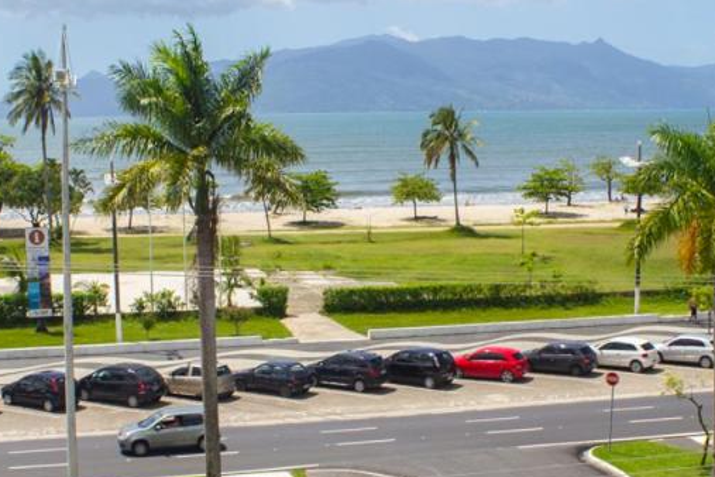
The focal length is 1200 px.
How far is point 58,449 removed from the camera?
128 ft

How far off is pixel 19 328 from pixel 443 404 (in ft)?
76.4

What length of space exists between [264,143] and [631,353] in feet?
77.1

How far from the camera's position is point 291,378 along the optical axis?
149 feet

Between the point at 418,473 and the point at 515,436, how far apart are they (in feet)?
19.0

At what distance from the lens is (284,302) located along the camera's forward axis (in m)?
59.5

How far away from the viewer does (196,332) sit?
55.3 m

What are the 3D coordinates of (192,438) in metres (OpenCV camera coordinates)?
(-5.17, 6.26, 37.62)

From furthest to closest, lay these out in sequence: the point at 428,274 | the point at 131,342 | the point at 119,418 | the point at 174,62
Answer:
the point at 428,274 → the point at 131,342 → the point at 119,418 → the point at 174,62

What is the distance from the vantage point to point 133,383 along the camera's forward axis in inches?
1734

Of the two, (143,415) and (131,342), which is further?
(131,342)

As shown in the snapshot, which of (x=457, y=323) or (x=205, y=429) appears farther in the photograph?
(x=457, y=323)

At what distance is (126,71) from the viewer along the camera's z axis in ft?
102

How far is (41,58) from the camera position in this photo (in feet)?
234

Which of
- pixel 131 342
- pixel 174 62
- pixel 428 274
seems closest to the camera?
pixel 174 62

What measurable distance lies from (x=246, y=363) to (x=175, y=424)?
13.1m

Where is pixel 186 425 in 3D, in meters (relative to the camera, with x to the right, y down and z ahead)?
(-5.36, 5.88, 37.75)

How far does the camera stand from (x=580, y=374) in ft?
158

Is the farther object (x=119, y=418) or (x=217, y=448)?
(x=119, y=418)

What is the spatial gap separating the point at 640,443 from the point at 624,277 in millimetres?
33178

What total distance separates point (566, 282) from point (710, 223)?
34367 mm

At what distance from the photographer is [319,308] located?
61.6 meters

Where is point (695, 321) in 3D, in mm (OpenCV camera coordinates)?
(16083, 3928, 56647)
